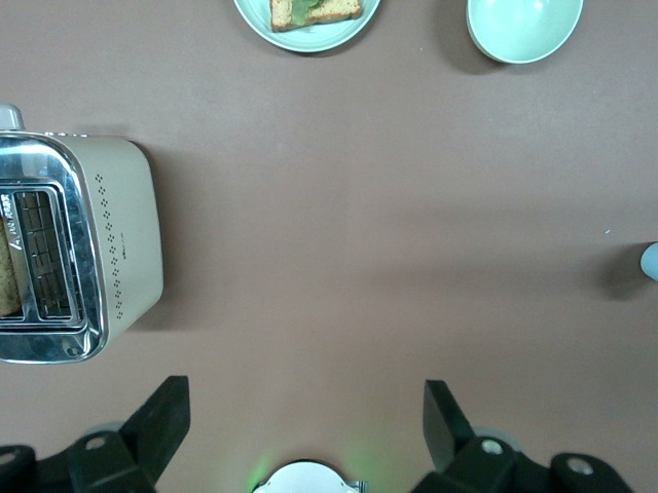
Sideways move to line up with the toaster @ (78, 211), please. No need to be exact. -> The TCP must translate sideways to align with the toaster @ (78, 211), by 25 cm left.
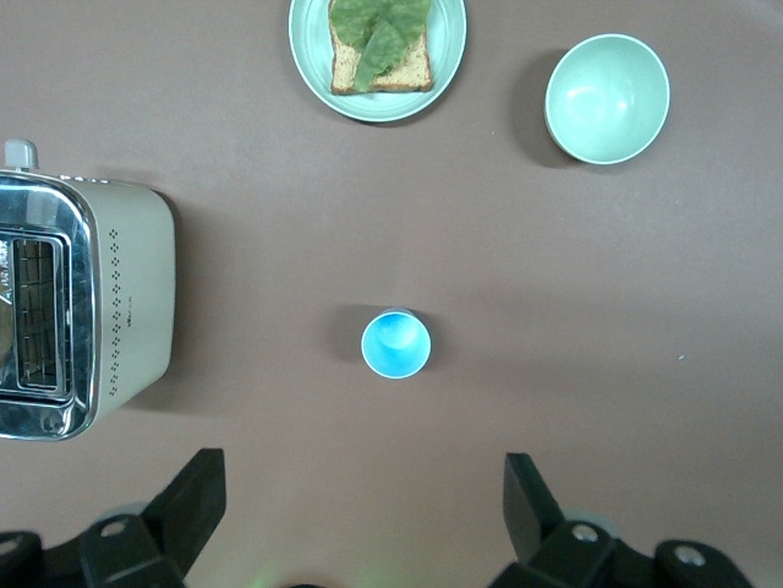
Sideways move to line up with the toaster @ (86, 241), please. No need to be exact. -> The TCP must translate sideways to align with the toaster @ (86, 241), by 27 cm left.
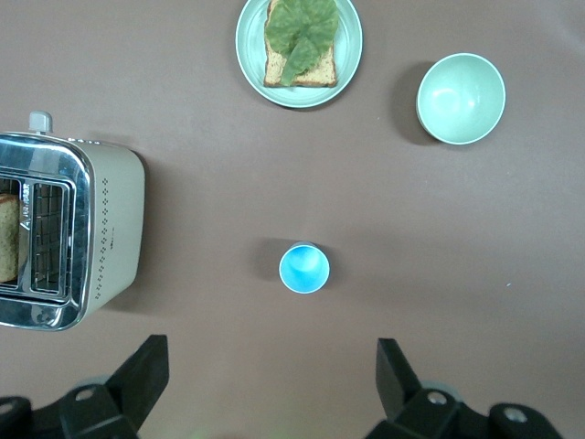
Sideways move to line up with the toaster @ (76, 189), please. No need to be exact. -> The TCP must translate sideways to align with the toaster @ (76, 189), by 26 cm left.
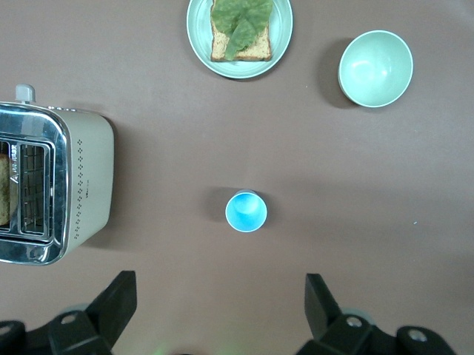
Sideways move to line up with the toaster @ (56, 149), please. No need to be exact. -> The TCP must translate sideways to align with the toaster @ (56, 149), by 26 cm left.
